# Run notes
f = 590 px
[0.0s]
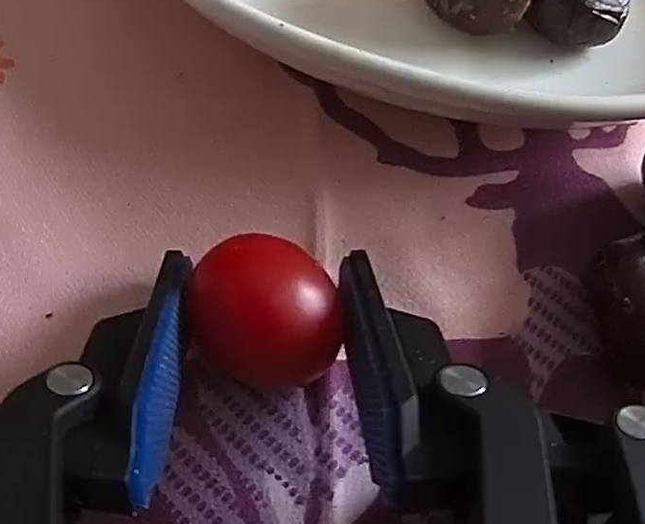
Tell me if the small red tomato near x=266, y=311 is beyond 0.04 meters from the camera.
Yes.
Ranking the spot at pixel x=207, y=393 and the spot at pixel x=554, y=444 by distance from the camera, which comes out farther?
The spot at pixel x=207, y=393.
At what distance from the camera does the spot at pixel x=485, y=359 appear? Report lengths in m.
0.129 meters.
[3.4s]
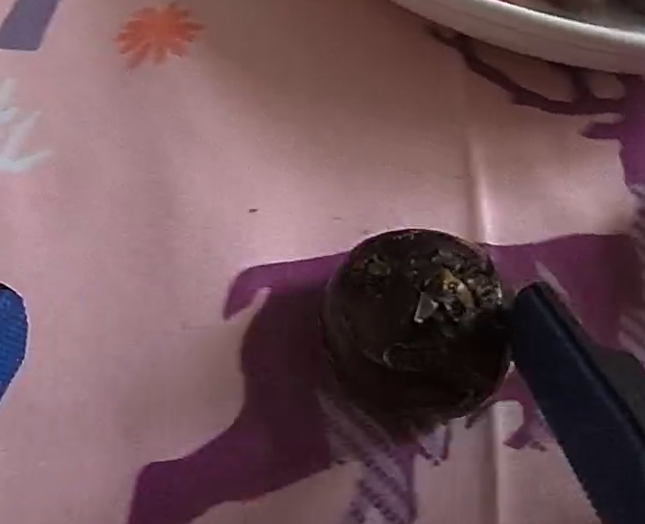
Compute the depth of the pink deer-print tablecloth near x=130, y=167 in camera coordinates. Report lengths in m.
0.166 meters.
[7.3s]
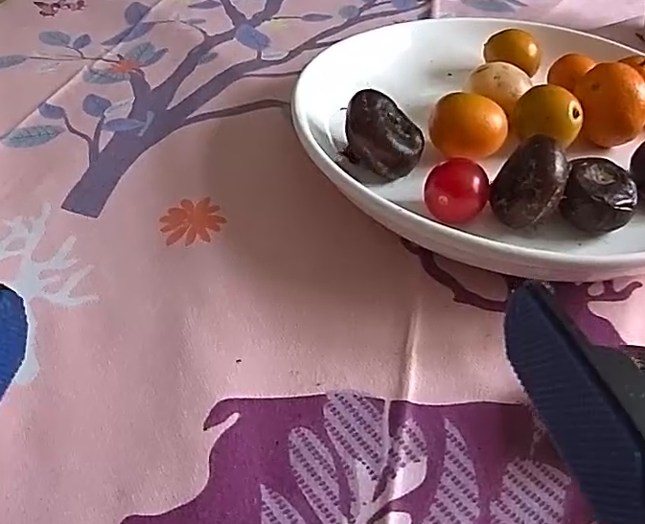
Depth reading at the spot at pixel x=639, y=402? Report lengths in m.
0.079 meters.
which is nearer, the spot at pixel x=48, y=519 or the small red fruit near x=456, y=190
The spot at pixel x=48, y=519.
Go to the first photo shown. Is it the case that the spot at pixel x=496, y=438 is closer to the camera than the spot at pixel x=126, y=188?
Yes.
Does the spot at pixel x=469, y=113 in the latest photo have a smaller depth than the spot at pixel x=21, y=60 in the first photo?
No.
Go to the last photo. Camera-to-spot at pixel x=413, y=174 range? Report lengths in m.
0.288 meters.
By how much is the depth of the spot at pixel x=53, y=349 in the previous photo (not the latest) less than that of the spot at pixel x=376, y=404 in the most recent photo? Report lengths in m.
0.066 meters.
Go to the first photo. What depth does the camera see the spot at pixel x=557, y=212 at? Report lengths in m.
0.147 meters.
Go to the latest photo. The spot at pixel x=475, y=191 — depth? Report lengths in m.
0.244 meters.
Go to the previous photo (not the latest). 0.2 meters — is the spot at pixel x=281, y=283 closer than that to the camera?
Yes.
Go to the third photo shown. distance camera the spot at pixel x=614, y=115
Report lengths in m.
0.282 meters.
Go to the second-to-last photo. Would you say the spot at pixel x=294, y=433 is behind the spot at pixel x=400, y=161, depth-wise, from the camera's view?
No.
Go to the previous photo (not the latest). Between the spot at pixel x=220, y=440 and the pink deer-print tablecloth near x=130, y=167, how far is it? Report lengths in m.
0.085 meters.
